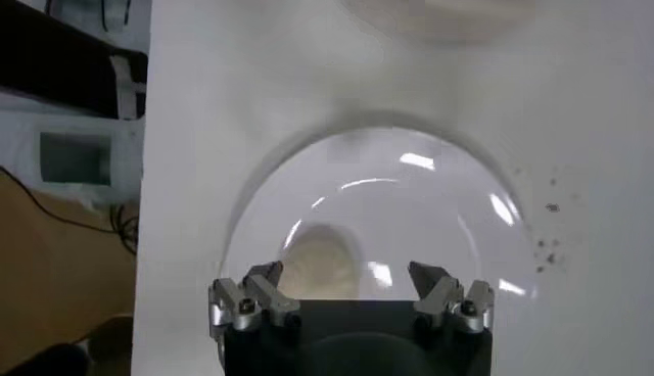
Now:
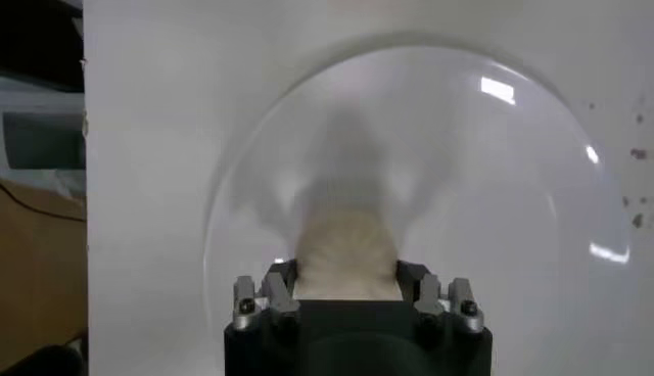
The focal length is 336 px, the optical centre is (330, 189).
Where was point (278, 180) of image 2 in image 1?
[279, 218]
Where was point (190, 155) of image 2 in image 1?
[216, 197]
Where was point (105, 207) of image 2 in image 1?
[152, 232]
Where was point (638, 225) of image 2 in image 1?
[551, 262]
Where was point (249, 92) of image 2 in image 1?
[262, 153]
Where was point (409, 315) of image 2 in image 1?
on the gripper
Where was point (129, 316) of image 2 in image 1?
[164, 314]
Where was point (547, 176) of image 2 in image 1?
[480, 222]
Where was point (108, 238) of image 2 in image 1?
[153, 255]
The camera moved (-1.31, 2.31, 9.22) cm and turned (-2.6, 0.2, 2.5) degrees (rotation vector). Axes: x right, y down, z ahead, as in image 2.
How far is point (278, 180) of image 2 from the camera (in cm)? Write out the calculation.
Same point in image 1: (279, 218)
Lens distortion: small
Without the rotation = (279, 218) rotated by (2.6, -0.2, -2.5) degrees = (279, 205)
Shift in y = 205 − 180 = 25 px
Pixels from centre = 205 − 189 = 16 px
Depth = (focal length × move down − pixels from centre × move ahead) ÷ shift = (336 × 2.31 − 16 × 9.22) ÷ 25 = (776.16 − 147.52) ÷ 25 = 628.64 ÷ 25 = 25.1 cm
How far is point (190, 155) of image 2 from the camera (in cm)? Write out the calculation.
Same point in image 1: (216, 197)
Lens distortion: small
Without the rotation = (216, 197) rotated by (2.6, -0.2, -2.5) degrees = (215, 187)
Shift in y = 187 − 155 = 32 px
Pixels from centre = 187 − 189 = -2 px
Depth = (focal length × move down − pixels from centre × move ahead) ÷ shift = (336 × 2.31 − (-2) × 9.22) ÷ 32 = (776.16 − (-18.44)) ÷ 32 = 794.6 ÷ 32 = 24.8 cm
